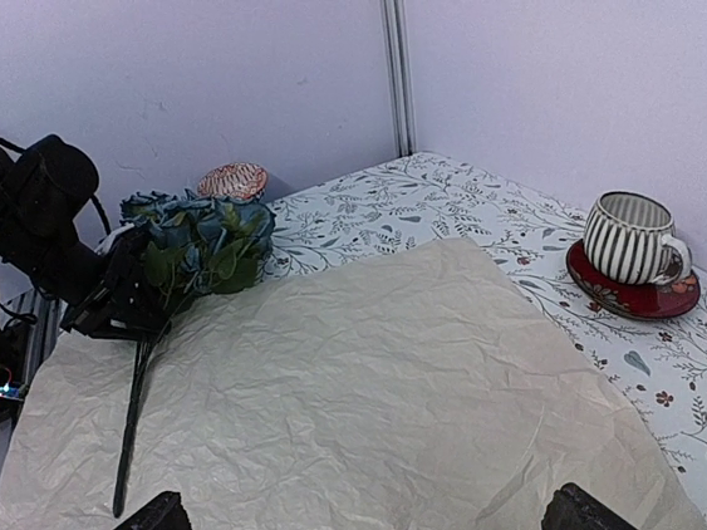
To bring the cream mug and the gripper together by moving only the gripper, which way should it go in the camera view: left or right? Answer: Right
If I flick the cream mug sideways toward whichever left-or-right border of the image is closest, does it go left or right? Answer: Right
